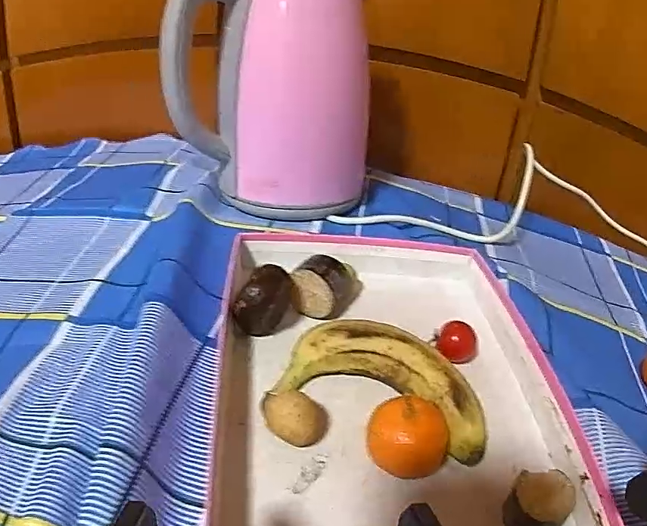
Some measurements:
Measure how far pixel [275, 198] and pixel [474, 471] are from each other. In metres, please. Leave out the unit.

0.289

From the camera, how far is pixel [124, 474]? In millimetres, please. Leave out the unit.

166

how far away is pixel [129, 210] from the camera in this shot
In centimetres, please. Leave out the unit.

42.6

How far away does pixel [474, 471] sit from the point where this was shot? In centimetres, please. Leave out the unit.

21.3

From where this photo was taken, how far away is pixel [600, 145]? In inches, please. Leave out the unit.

20.5

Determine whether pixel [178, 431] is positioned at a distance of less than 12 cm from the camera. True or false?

false

